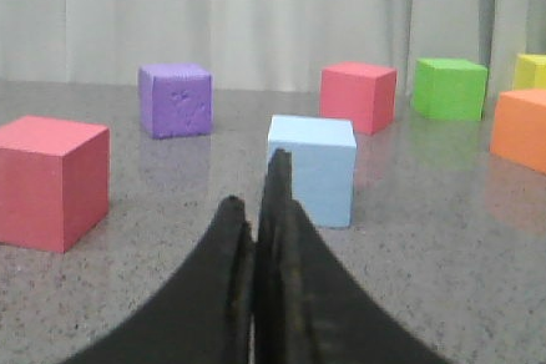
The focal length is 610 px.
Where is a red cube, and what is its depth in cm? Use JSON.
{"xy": [39, 168], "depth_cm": 35.4}
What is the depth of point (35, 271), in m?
0.344
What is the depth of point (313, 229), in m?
0.106
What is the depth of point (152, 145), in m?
0.565
